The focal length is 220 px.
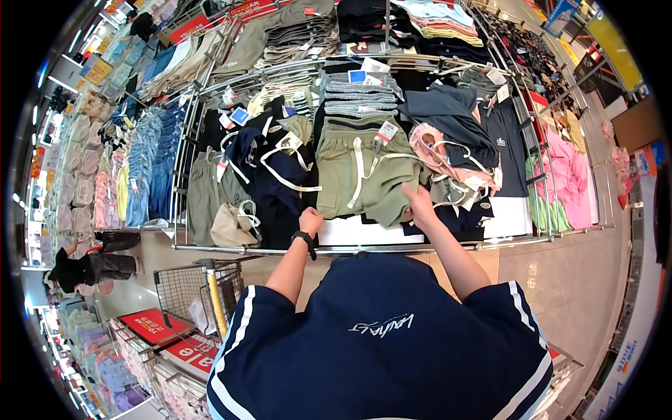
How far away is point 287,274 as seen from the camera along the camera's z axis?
0.465m

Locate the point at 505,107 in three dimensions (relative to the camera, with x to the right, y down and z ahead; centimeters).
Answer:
(71.5, -47.1, 66.3)

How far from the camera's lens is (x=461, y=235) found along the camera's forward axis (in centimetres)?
68.9

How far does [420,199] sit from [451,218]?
0.877 ft

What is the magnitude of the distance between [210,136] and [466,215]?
1.091m

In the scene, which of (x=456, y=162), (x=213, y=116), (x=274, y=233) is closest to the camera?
(x=456, y=162)

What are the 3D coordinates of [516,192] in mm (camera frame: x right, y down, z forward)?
(702, -86, 665)

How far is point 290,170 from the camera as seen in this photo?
623 mm

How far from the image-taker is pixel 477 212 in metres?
0.668

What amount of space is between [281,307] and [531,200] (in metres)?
1.019

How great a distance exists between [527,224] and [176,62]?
238.8cm

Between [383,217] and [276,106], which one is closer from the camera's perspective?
[383,217]

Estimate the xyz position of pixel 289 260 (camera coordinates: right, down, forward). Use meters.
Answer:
(-0.131, 0.110, 0.494)

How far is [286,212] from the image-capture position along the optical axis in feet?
2.232

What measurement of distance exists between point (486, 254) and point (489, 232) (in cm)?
90.9

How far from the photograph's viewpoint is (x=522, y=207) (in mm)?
666

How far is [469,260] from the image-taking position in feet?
1.322

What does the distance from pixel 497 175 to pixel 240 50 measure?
1.369m

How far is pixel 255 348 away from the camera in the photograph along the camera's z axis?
0.222m

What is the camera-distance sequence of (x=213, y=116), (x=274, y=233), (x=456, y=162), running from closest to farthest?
(x=456, y=162), (x=274, y=233), (x=213, y=116)

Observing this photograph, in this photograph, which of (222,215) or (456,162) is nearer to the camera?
(456,162)

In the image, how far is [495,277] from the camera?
4.397 ft
